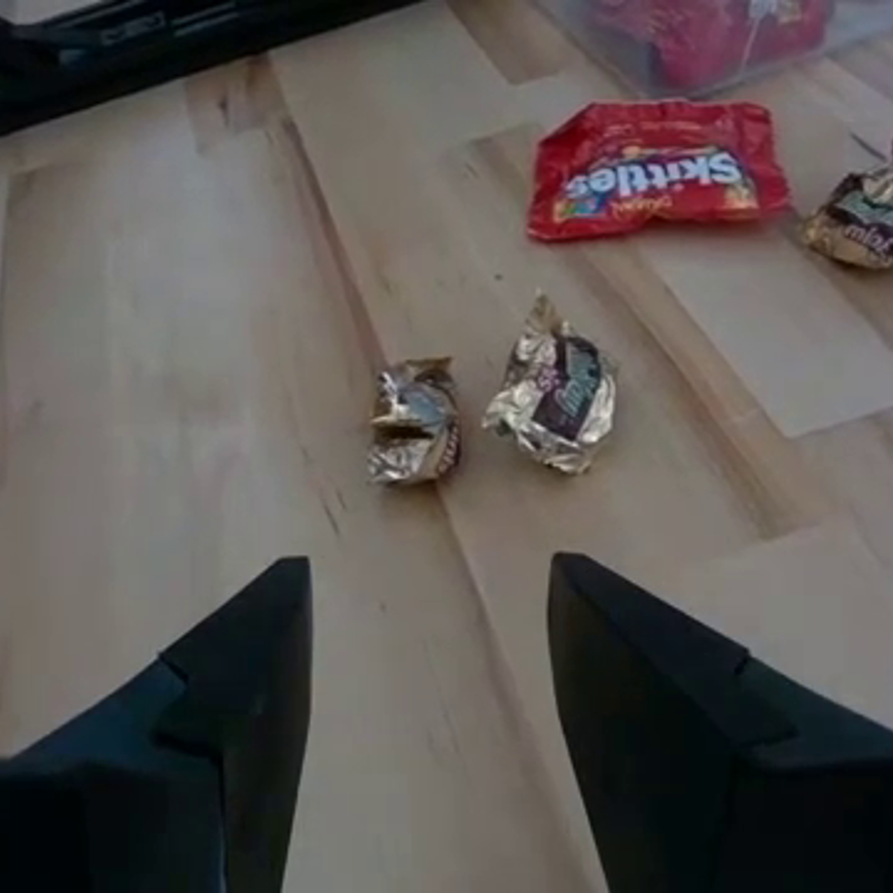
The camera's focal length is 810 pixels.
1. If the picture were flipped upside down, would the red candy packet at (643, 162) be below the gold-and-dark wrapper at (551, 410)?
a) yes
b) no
a) yes
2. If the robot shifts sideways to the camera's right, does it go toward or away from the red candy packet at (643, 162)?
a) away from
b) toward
b) toward
